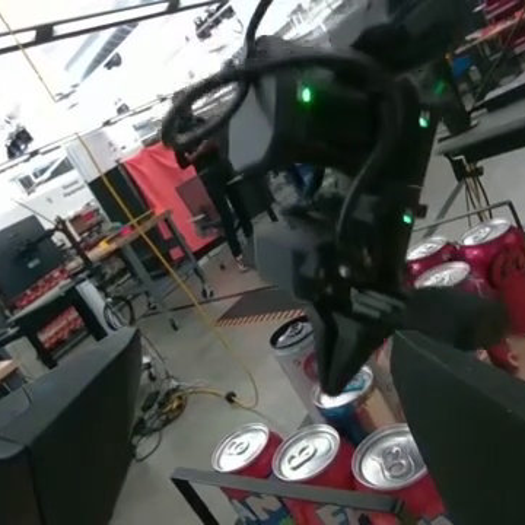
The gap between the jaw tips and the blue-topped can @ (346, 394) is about 28.4 cm.
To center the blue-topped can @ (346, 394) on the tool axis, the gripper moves 8.4 cm right and 16.4 cm down.
